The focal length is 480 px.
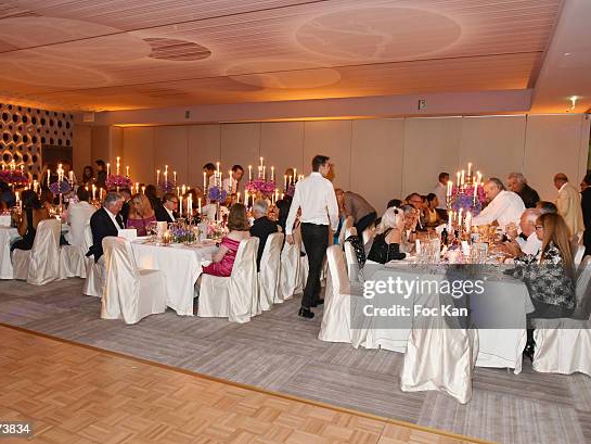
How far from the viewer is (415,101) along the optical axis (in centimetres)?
939

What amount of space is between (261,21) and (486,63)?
3413 millimetres

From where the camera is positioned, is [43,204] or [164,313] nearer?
[164,313]

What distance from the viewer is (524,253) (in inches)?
174

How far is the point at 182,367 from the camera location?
3.88 m

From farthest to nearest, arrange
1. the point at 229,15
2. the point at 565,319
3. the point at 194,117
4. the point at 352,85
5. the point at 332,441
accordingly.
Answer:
the point at 194,117 > the point at 352,85 > the point at 229,15 > the point at 565,319 > the point at 332,441

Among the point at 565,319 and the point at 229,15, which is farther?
the point at 229,15

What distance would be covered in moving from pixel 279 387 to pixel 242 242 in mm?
1738

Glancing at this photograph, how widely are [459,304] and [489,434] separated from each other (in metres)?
0.86

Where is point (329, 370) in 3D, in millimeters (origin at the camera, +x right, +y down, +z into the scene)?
(272, 1206, 3903)

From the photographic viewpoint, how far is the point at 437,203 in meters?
9.03

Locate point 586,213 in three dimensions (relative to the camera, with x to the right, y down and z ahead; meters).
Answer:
(5.53, -0.17, 9.20)

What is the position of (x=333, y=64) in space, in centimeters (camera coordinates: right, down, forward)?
(54, -226, 690)

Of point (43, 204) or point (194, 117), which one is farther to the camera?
point (194, 117)

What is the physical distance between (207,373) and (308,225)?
6.69 feet

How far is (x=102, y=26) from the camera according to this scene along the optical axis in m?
5.28

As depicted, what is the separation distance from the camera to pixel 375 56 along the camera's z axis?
6378mm

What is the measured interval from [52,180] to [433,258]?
439 inches

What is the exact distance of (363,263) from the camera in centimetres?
488

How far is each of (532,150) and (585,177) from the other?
1.02m

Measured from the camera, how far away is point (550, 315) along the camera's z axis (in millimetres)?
3916

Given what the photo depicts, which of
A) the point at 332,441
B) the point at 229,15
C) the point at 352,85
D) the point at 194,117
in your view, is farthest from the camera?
the point at 194,117

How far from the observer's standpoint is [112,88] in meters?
9.35
